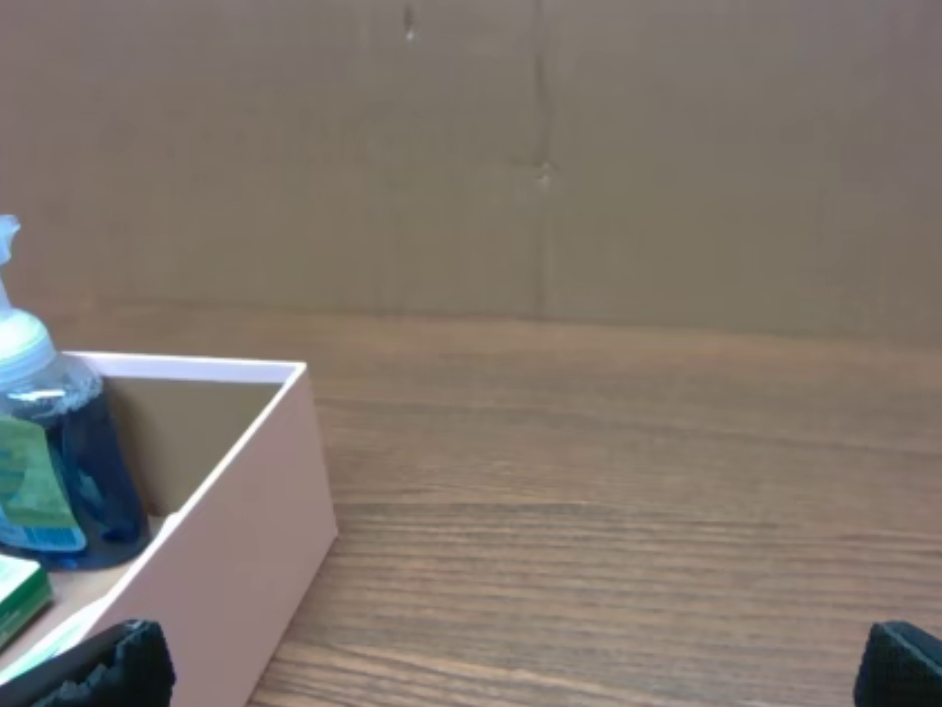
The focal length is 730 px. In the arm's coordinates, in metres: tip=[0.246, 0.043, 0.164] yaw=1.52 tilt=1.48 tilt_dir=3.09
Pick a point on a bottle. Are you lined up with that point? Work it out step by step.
Bottle: pixel (14, 401)
Going straight down, the gripper lands: below the picture
Gap right in the picture ≈ -0.224 m
Gap up in the picture ≈ 0.216 m
Picture right, in the arm's axes = (cos(yaw), sin(yaw)) = (cos(1.52), sin(1.52)) = (0.051, 0.999)
Picture up, in the arm's axes = (-sin(yaw), cos(yaw)) = (-0.999, 0.051)
Move = gap right * picture right + gap up * picture up = -0.224 * (0.051, 0.999) + 0.216 * (-0.999, 0.051) = (-0.227, -0.213) m
Target = tip + move = (0.246, 0.043) + (-0.227, -0.213) = (0.019, -0.170) m
Distance to move = sqrt((-0.227)^2 + (-0.213)^2) = 0.311 m
Lined up (within 0.02 m)? 0.311 >= 0.02, so no
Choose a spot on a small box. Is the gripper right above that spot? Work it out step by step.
Small box: pixel (213, 596)
Going straight down, the gripper lands: below the picture
Gap right in the picture ≈ -0.110 m
Gap up in the picture ≈ 0.130 m
Picture right, in the arm's axes = (cos(yaw), sin(yaw)) = (cos(1.52), sin(1.52)) = (0.051, 0.999)
Picture up, in the arm's axes = (-sin(yaw), cos(yaw)) = (-0.999, 0.051)
Move = gap right * picture right + gap up * picture up = -0.110 * (0.051, 0.999) + 0.130 * (-0.999, 0.051) = (-0.135, -0.103) m
Target = tip + move = (0.246, 0.043) + (-0.135, -0.103) = (0.111, -0.060) m
Distance to move = sqrt((-0.135)^2 + (-0.103)^2) = 0.170 m
Lined up (within 0.02 m)? 0.170 >= 0.02, so no
